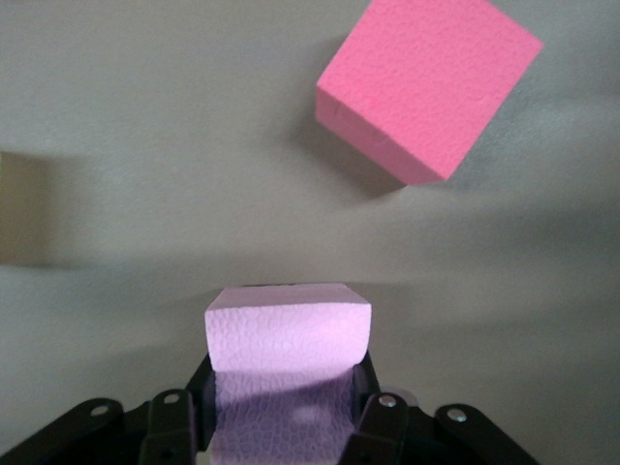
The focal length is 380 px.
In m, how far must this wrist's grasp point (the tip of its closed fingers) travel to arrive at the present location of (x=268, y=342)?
0.04

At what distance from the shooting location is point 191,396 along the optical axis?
4.64 inches

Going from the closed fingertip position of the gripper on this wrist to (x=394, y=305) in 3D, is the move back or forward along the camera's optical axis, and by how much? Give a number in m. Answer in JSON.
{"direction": "forward", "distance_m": 0.039}

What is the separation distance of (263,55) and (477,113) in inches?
4.41

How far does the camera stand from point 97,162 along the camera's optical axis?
195 mm

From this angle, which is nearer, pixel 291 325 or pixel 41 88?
pixel 291 325

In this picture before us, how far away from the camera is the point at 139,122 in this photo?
0.19 metres

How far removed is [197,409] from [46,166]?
0.16 metres

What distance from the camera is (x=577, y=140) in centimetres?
19.7

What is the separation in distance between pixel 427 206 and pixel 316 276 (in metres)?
0.07

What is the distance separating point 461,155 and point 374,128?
0.03m

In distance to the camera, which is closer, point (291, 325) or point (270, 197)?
point (291, 325)

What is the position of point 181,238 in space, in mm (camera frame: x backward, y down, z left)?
(-199, 1, 70)

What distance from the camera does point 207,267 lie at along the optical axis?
7.88 inches

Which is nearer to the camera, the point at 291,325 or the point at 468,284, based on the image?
the point at 291,325

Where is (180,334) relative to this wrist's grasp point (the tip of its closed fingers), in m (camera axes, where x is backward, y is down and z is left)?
(-0.039, -0.009, 0.061)

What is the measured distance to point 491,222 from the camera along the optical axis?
200 mm

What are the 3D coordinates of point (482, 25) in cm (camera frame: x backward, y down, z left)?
(-13.3, -7.6, -6.1)

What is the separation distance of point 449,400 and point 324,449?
0.10 metres

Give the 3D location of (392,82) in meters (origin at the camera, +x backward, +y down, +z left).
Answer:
(-0.136, -0.056, -0.029)

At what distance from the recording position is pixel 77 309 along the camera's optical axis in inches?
7.93

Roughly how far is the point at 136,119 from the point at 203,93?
38 millimetres

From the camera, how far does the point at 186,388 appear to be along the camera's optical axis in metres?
0.12

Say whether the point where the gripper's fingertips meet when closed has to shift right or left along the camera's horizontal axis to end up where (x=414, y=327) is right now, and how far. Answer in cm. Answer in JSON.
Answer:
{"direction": "right", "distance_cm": 6.5}

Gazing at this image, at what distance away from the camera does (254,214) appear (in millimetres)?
198
